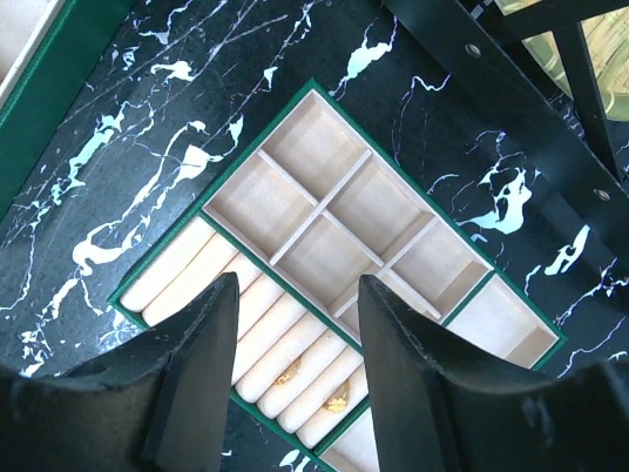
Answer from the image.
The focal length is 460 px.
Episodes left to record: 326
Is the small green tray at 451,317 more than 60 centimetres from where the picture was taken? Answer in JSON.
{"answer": false}

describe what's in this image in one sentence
A green-edged jewelry tray with pale compartments and padded rolls holding gold-colored pieces sits below two black gripper fingers, with part of another green box and a black frame at the edges.

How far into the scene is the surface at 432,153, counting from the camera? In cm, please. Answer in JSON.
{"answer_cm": 26.8}

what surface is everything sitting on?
A black marble-look surface with white veins.

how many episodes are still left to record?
326 episodes

